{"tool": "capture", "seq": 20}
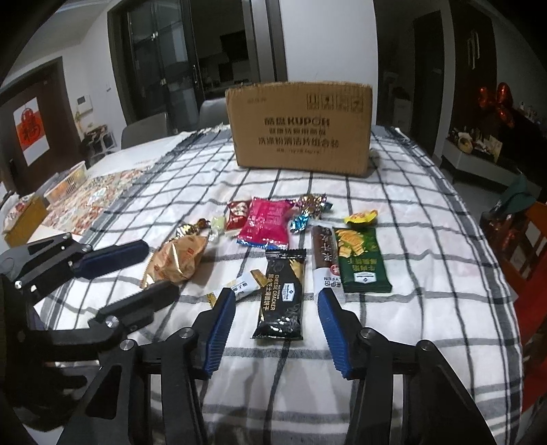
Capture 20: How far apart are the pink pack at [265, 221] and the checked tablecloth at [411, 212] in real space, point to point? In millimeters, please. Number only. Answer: 201
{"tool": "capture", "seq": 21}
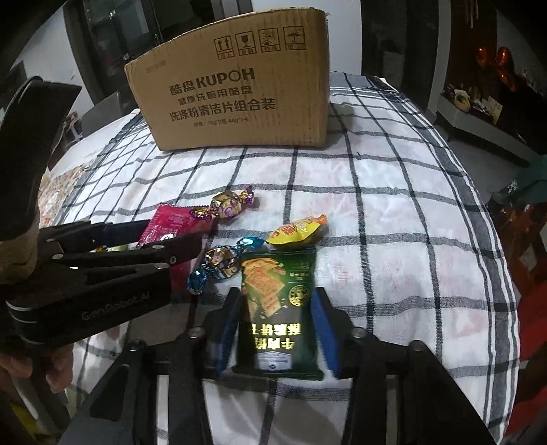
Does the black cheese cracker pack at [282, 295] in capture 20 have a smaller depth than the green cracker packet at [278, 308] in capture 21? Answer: No
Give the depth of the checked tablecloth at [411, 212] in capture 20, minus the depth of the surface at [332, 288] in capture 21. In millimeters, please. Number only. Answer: 120
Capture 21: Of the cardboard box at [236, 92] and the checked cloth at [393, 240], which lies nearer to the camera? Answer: checked cloth
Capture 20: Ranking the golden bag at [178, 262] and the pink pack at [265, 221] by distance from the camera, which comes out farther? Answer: pink pack
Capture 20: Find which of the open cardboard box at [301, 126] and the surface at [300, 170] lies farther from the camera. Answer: surface at [300, 170]
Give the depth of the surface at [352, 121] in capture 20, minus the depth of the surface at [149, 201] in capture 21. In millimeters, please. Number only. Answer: 52
